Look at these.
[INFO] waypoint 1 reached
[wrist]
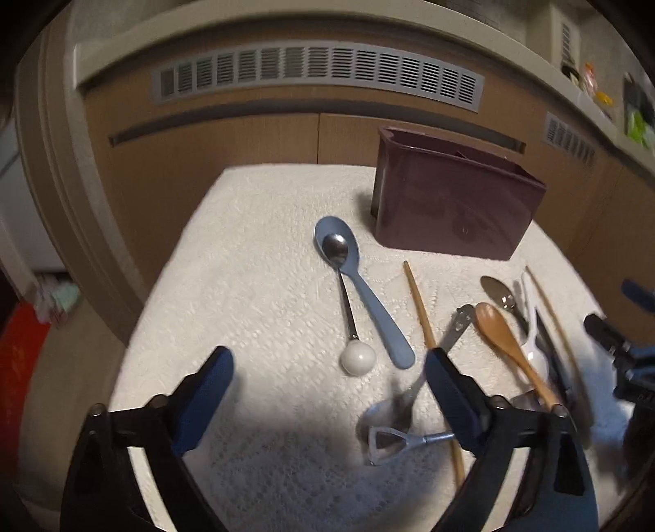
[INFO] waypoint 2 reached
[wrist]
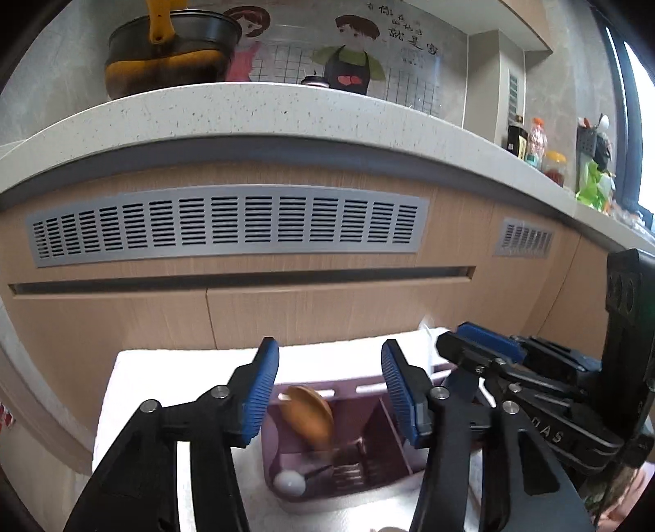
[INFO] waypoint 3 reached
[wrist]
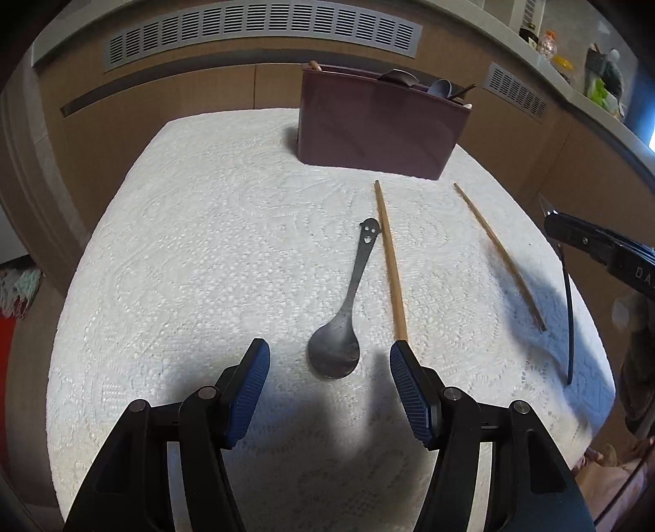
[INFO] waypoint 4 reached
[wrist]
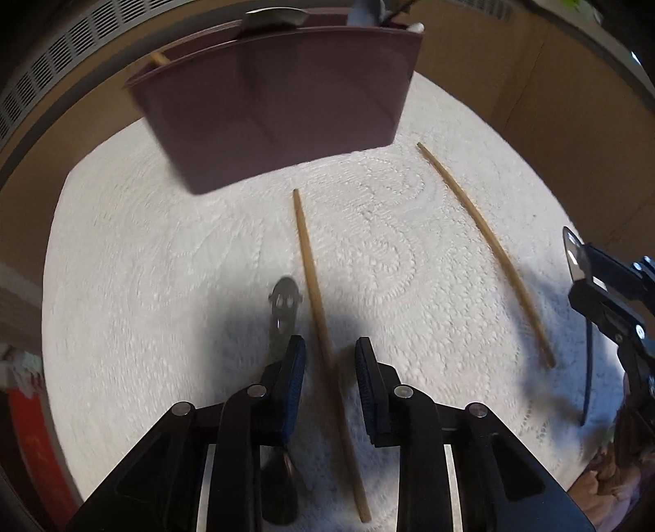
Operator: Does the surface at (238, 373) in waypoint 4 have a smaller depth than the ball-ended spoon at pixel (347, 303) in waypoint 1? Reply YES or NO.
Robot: YES
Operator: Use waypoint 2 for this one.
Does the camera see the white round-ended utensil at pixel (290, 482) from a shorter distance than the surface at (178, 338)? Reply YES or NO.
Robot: YES
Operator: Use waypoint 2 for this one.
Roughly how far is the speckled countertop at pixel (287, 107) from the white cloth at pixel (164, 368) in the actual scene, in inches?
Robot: 13.7 inches
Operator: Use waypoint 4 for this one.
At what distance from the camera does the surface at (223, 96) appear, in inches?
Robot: 4.1 inches
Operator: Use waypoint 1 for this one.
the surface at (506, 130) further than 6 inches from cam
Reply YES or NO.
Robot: YES
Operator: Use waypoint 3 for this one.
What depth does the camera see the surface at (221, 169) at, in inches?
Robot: 8.9 inches
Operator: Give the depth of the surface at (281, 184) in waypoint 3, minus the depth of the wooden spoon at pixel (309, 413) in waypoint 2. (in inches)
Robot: 2.4 inches
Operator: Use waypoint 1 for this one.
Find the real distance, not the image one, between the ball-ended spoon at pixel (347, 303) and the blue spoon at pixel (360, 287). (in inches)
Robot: 0.8 inches
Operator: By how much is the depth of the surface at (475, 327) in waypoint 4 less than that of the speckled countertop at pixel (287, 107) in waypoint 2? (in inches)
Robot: 2.5 inches
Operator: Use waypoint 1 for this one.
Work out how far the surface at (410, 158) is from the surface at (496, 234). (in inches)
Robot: 5.2 inches
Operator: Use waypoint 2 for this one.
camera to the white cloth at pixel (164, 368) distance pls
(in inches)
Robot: 10.7 inches
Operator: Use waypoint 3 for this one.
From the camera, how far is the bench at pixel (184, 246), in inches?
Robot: 6.4 inches
